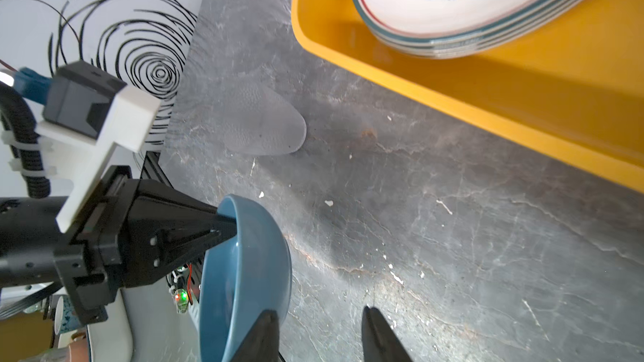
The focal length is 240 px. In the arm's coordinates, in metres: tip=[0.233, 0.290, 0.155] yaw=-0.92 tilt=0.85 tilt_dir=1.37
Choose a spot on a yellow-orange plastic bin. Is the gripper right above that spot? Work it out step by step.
Yellow-orange plastic bin: at (570, 90)
Going straight down, the gripper lands at: (418, 262)
Gap right in the picture ≈ 0.103 m
Gap up in the picture ≈ 0.112 m
Picture right, in the arm's axes = (cos(yaw), sin(yaw)) = (cos(-0.92), sin(-0.92)) = (0.606, -0.796)
Picture up, in the arm's axes = (-sin(yaw), cos(yaw)) = (0.796, 0.606)
Move = gap right * picture right + gap up * picture up = 0.103 * (0.606, -0.796) + 0.112 * (0.796, 0.606) = (0.152, -0.014) m
Goal = tip + move = (0.233, 0.290) + (0.152, -0.014) = (0.385, 0.276) m
Distance to move = sqrt(0.152^2 + (-0.014)^2) = 0.153 m
Lined up (within 0.02 m)? 0.153 >= 0.02, so no
